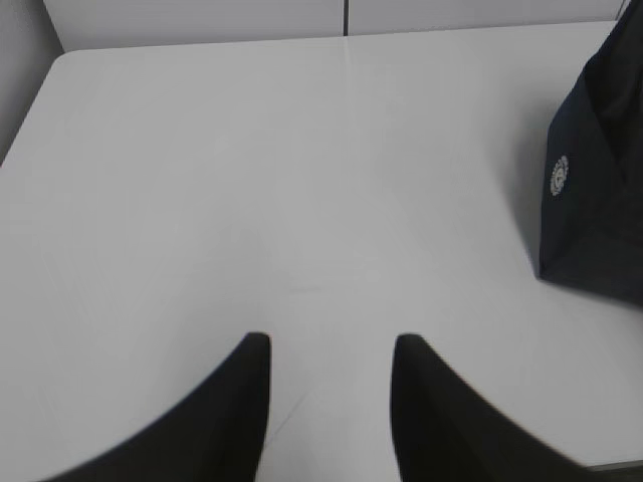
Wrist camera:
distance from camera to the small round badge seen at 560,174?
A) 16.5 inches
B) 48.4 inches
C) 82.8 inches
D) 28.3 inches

A

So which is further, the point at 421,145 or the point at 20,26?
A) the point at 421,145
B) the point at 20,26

B

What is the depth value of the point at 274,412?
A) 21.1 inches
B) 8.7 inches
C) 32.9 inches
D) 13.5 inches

D

